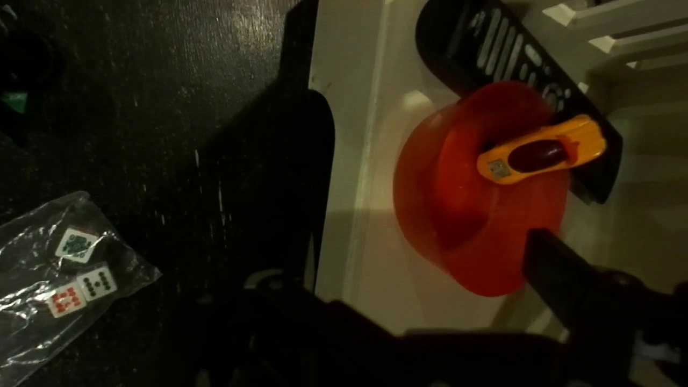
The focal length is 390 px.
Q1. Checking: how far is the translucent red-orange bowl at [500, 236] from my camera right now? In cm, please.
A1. The camera is 26.4 cm from the translucent red-orange bowl at [500, 236].

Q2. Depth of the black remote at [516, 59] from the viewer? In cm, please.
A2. Estimated at 23.9 cm.

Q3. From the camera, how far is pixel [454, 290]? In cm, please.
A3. Roughly 27.4 cm from the viewpoint.

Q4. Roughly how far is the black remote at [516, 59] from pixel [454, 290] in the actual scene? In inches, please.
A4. That's roughly 6.1 in.

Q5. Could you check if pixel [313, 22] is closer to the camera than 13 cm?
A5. No

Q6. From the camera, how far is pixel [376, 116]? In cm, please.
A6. 22.4 cm from the camera.

